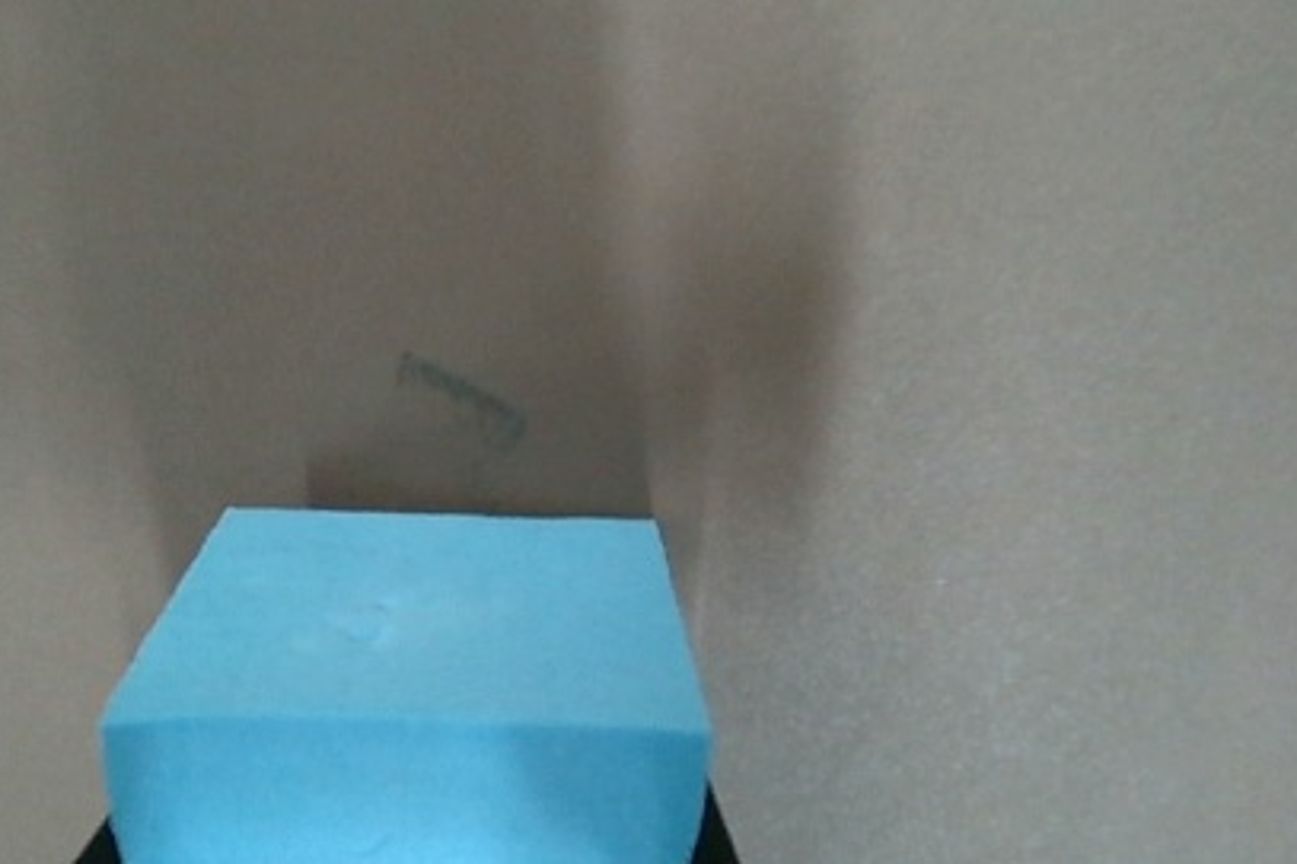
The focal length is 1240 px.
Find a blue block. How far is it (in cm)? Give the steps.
Pixel: (409, 738)
Edges: (116, 830), (696, 830)
Size in the image = 696 - 116 = 580 px
Physical size ≈ 5.6 cm
Depth = focal length × physical size / size in the image = 1240 × 5.6 / 580 = 12.0 cm
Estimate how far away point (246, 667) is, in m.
0.125
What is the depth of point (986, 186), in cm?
15.7
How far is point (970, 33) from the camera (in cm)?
15.3
